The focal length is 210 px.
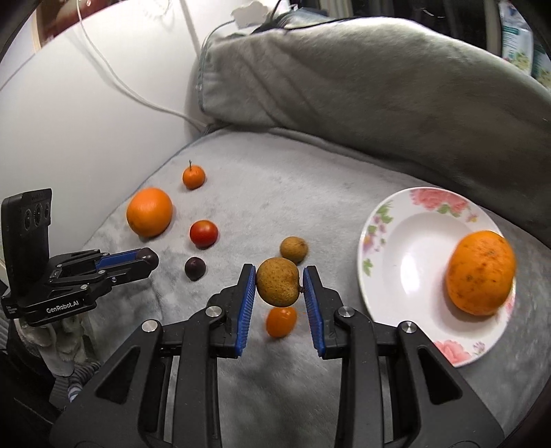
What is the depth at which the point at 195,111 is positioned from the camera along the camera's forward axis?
411mm

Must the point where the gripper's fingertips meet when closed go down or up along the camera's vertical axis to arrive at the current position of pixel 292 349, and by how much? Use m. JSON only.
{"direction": "down", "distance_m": 0.069}

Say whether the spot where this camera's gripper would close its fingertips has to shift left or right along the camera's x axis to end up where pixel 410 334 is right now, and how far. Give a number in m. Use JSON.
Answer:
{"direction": "right", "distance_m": 0.050}

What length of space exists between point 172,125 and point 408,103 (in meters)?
0.430

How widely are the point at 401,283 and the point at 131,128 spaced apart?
48.2 centimetres

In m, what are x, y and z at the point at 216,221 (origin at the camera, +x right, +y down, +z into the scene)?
(-0.075, 0.006, 0.259)

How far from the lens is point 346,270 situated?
0.186 m

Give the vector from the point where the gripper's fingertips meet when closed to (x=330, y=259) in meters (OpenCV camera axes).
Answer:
(0.050, 0.004, 0.067)

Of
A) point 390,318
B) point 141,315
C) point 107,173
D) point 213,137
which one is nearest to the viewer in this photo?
point 390,318

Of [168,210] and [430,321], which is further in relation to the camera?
[168,210]

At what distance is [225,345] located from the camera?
0.065 meters

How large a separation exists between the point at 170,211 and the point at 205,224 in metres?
0.077

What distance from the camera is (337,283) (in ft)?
0.589

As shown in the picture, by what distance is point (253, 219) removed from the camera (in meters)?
0.250

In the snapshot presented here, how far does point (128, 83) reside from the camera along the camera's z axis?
265 mm

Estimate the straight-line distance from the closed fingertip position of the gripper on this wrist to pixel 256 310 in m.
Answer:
0.069

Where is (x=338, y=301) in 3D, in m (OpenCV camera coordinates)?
(0.028, 0.039, 0.090)

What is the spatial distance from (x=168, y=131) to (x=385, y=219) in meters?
0.432

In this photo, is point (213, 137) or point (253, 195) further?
point (213, 137)

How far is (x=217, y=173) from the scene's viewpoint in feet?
1.079

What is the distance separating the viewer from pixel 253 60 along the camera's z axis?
0.910ft

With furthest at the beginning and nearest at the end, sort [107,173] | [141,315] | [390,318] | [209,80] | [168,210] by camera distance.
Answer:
[209,80], [107,173], [168,210], [141,315], [390,318]

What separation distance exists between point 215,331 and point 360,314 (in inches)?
2.31

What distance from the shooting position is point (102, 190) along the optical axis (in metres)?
0.307

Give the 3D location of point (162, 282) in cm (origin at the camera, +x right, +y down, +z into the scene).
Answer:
(-13.0, 7.4, 20.9)

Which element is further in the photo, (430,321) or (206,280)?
(206,280)

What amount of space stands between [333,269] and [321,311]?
0.372ft
